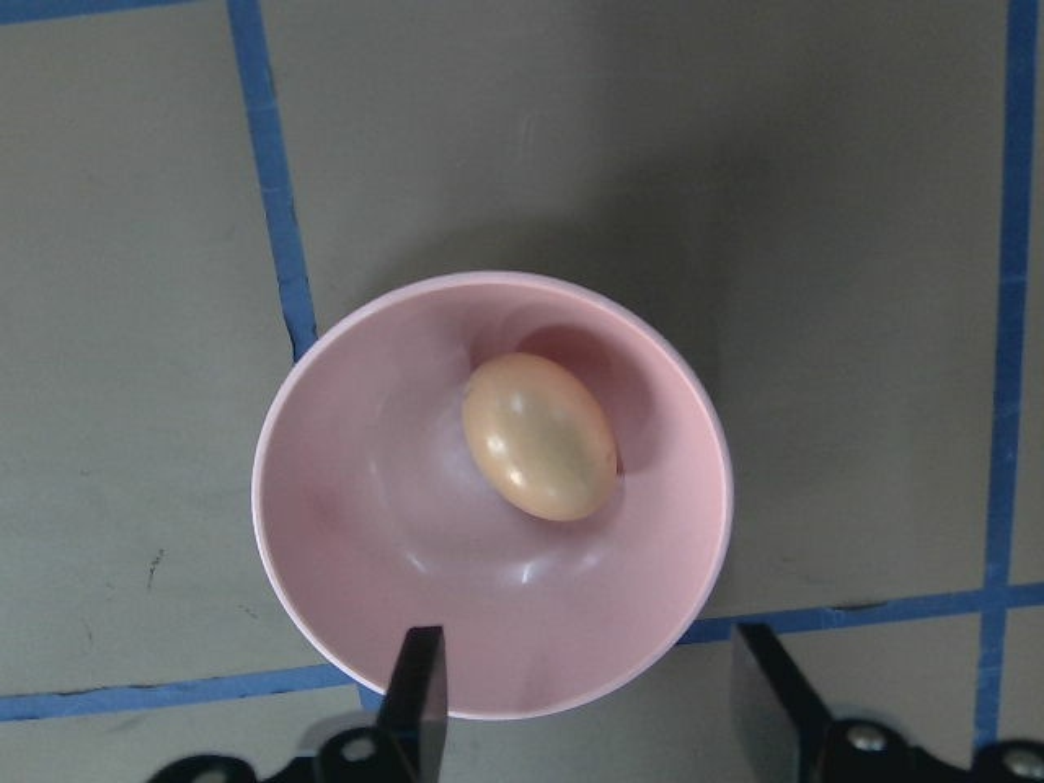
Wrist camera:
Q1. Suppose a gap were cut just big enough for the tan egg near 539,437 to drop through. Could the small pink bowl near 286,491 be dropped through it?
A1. no

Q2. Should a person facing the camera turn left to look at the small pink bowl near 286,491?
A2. no

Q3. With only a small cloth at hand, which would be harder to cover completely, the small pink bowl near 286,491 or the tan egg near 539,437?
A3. the small pink bowl

